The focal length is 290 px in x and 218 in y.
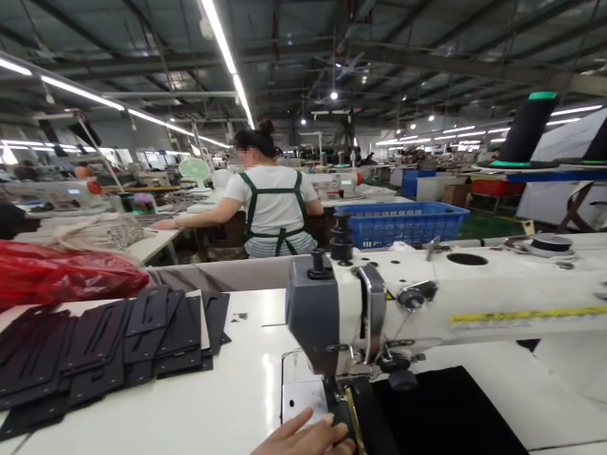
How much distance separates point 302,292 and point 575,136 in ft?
2.36

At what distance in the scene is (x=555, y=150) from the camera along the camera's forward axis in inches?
23.06

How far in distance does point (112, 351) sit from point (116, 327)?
0.241ft

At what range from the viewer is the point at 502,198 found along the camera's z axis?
15.780 ft

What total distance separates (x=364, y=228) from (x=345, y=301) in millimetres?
1417

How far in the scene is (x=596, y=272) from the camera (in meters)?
0.19

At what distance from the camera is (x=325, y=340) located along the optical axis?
0.650 feet

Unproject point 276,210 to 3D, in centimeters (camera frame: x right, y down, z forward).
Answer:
(-12.9, -10.5, 147.4)

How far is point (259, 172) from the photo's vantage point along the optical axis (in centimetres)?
142.9

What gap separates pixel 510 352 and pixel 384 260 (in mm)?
315

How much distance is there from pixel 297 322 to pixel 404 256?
10.7 centimetres

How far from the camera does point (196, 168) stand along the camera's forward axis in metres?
3.71

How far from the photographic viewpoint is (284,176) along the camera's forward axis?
4.831 feet

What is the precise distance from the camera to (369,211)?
6.482 ft

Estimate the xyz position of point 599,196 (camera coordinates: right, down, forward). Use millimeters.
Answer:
(3317, -470, 3164)

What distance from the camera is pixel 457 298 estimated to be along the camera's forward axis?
0.621 ft

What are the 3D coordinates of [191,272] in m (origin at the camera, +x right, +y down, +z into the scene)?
(-0.356, 0.190, 0.926)
